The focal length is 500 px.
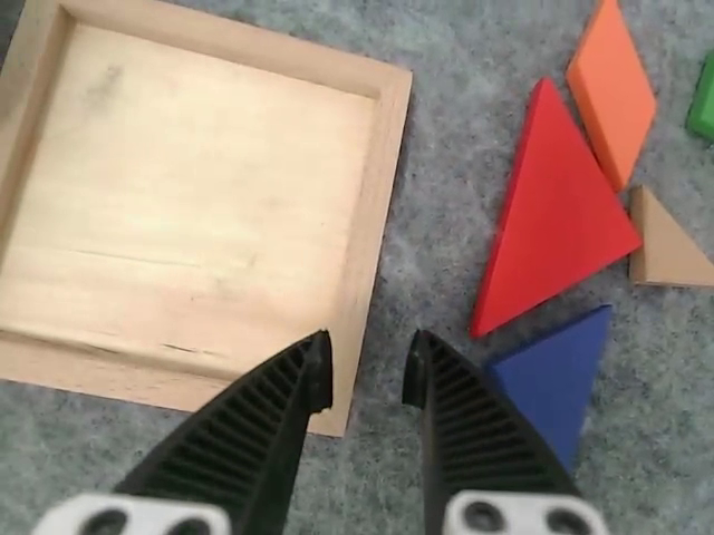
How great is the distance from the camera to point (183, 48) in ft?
0.550

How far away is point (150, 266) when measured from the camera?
0.157 metres

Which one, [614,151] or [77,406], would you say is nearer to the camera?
[77,406]

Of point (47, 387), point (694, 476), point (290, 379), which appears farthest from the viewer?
point (694, 476)

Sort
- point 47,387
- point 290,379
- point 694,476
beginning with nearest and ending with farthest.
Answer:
1. point 290,379
2. point 47,387
3. point 694,476

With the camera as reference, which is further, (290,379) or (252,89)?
(252,89)

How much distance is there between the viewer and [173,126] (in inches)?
6.47

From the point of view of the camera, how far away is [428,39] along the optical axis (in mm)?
184

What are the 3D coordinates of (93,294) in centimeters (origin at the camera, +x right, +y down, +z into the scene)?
(-8.4, 0.8, 15.4)

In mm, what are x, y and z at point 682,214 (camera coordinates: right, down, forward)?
(118, -20, 190)

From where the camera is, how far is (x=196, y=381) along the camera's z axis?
149mm

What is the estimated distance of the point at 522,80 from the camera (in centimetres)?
18.8

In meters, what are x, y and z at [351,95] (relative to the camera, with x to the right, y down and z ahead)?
(-0.006, -0.060, 0.176)

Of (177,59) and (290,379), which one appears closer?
(290,379)

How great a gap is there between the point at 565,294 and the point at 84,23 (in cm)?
18.6

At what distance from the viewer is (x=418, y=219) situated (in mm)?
174

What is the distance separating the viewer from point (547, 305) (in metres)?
0.177

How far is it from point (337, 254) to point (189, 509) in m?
0.106

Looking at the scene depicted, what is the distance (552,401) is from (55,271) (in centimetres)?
16.0

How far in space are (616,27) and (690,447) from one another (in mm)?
155

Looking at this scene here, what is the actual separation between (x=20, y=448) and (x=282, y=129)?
126 mm

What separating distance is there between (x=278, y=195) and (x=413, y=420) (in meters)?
0.086

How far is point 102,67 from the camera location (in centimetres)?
16.4
